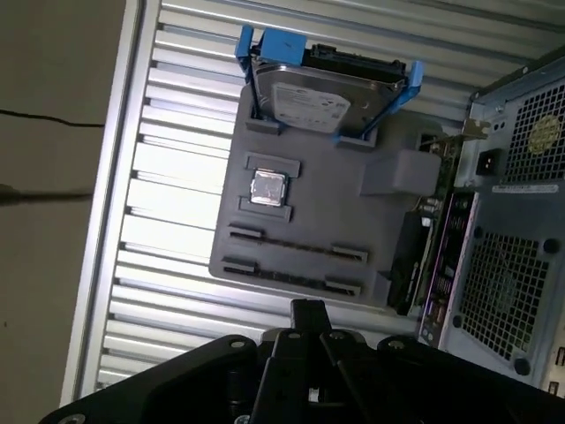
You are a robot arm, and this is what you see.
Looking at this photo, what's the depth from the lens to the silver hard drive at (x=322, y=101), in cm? 26.3
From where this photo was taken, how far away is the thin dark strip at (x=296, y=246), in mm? 366
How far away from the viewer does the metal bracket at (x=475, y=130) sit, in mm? 248
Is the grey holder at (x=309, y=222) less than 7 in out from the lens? No.
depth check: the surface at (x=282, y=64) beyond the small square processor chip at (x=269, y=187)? No.
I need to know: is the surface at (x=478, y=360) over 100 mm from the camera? Yes.
